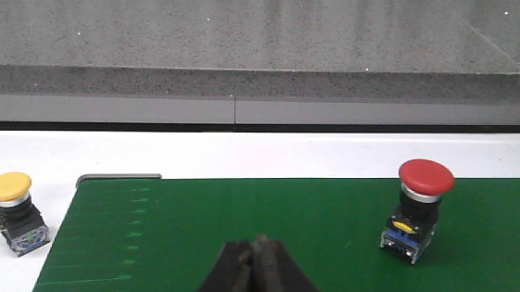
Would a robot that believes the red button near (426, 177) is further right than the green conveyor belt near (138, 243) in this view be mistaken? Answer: no
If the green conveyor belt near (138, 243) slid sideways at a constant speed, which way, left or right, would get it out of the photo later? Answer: right
